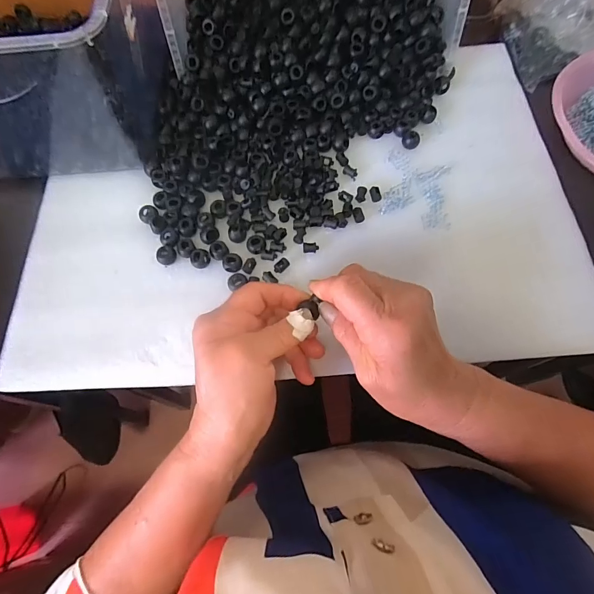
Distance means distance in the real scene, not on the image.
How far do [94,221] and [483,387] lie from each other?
14.28 inches

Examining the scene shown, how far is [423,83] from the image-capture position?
1.322 feet

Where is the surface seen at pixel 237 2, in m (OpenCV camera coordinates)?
(-0.060, -0.298, 0.379)

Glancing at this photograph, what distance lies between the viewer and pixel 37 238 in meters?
0.355

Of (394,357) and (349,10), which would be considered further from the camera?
(349,10)

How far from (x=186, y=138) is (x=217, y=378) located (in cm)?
27.0

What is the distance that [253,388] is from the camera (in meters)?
0.239

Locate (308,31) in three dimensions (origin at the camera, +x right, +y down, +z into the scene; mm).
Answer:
(12, -271, 384)

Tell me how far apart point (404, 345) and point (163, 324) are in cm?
21.0

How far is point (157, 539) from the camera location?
0.239 metres

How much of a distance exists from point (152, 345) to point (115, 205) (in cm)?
14.7

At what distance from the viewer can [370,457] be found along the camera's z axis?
1.025ft

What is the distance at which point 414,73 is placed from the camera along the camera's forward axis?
395 mm

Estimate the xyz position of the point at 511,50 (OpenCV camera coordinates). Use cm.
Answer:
(25.1, -28.9, 43.9)

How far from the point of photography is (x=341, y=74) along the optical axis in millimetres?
389

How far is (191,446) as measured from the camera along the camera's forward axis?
0.247m

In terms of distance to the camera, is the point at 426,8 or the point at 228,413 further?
the point at 426,8

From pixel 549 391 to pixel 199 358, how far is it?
1093mm

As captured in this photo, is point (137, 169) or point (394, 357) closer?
point (394, 357)

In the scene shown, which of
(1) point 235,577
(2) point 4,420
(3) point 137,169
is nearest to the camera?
(1) point 235,577

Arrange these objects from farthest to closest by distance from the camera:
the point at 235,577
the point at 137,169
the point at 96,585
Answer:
1. the point at 137,169
2. the point at 96,585
3. the point at 235,577

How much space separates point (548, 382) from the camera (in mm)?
1016

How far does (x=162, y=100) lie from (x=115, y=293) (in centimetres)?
21.0
